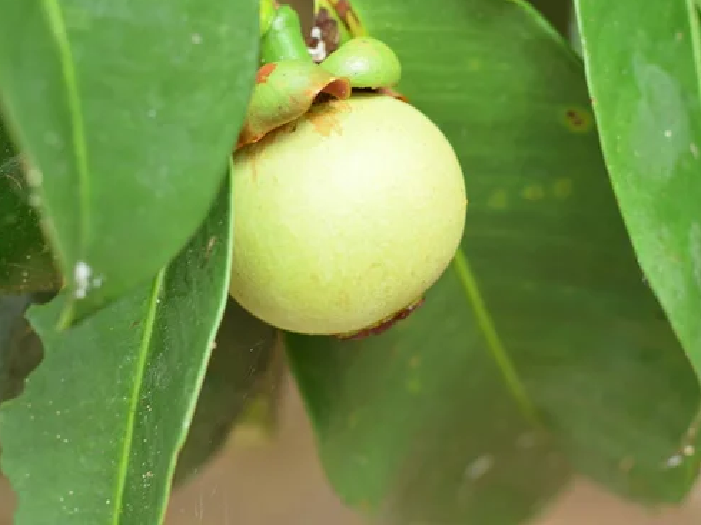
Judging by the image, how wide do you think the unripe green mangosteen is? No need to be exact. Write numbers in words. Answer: Fifty millimetres
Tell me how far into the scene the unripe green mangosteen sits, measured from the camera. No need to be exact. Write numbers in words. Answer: Two hundred fifty-two millimetres
